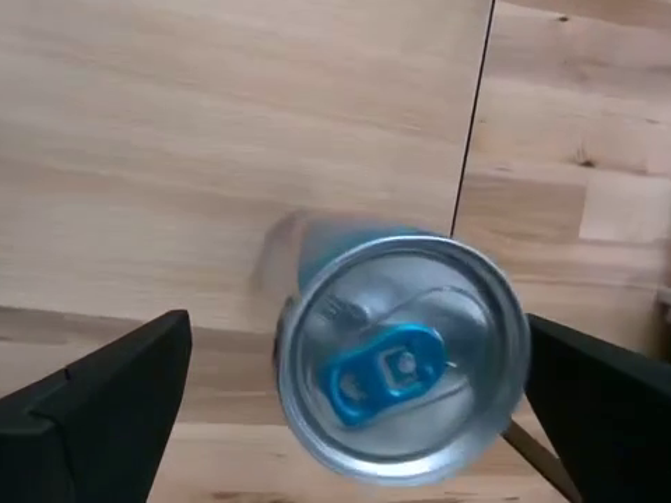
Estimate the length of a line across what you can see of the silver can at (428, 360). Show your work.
True span ≈ 5.4 cm
Edge pixels: (278, 334), (524, 378)
Apparent span = √((524 − 278)² + (378 − 334)²) = 250 px
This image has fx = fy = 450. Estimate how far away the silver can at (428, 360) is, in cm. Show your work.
Depth = focal length × true span / apparent span = 450 × 5.4 / 250 = 9.7 cm
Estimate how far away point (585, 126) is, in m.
0.283
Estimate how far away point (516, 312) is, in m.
0.096
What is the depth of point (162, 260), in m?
0.209
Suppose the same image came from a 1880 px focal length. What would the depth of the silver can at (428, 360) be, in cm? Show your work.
Depth = focal length × true span / apparent span = 1880 × 5.4 / 250 = 40.6 cm
